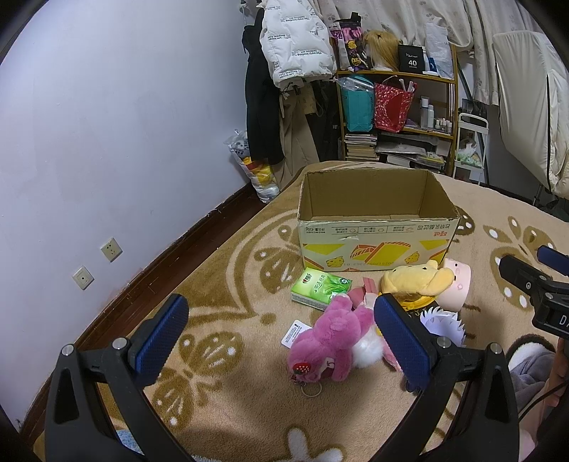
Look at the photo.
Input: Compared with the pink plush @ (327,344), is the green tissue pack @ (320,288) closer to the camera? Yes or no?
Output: No
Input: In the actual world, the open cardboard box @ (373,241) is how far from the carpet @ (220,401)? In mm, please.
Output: 307 mm
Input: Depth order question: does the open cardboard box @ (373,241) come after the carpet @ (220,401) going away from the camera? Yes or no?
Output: Yes
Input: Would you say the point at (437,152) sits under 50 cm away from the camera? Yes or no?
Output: No
